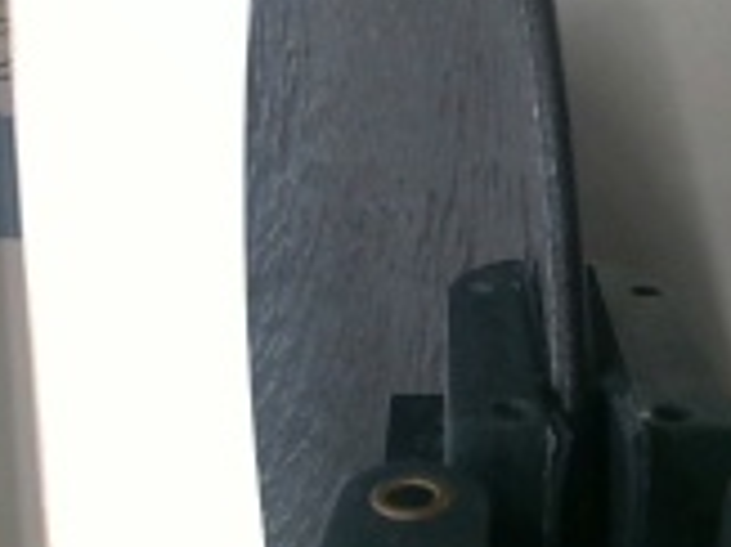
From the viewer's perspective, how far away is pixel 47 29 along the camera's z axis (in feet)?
1.829

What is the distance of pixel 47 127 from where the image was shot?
0.564 metres

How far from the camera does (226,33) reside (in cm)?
35.9

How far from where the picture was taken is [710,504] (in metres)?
0.074

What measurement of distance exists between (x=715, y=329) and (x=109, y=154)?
0.356 m

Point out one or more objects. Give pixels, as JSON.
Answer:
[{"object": "plate", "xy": [401, 159]}]

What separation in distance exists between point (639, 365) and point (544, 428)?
0.012m

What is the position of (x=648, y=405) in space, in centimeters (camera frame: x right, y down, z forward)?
(2.3, 1.1, 7.6)

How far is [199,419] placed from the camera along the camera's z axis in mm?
385

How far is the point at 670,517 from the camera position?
0.244ft

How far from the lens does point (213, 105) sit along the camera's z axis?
36.8cm

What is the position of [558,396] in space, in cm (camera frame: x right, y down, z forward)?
(1.7, 1.1, 8.4)

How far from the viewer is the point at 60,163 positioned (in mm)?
543
